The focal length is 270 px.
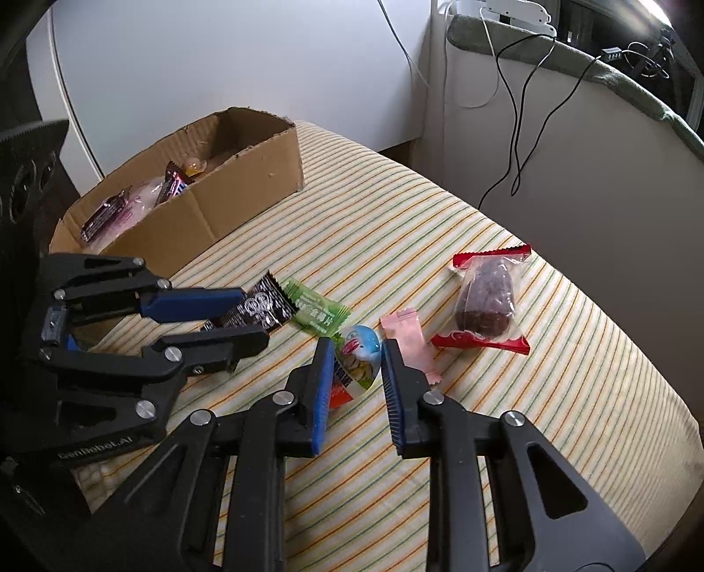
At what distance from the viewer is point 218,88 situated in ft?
0.857

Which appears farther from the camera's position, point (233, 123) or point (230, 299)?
point (233, 123)

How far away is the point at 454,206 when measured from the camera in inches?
8.61

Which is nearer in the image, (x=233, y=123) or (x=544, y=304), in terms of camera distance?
(x=544, y=304)

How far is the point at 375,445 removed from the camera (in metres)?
0.119

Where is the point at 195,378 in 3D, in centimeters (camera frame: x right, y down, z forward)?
(-9.8, 6.2, 13.8)

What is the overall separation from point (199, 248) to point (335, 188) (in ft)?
0.433

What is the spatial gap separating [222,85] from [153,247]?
0.260 meters

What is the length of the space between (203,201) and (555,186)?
1.702 feet

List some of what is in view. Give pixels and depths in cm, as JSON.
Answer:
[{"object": "egg-shaped snack", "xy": [359, 356], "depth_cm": 11.6}]

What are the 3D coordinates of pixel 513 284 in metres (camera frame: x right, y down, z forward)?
(0.088, 0.003, 0.131)

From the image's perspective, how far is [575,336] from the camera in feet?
0.466

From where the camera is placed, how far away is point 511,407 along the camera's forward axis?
0.123 m

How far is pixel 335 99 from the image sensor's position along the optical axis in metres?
0.388

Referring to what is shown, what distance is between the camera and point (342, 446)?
4.68 inches

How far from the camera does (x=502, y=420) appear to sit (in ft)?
0.210

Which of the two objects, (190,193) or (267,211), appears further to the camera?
(267,211)

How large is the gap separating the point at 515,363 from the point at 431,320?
6.1cm
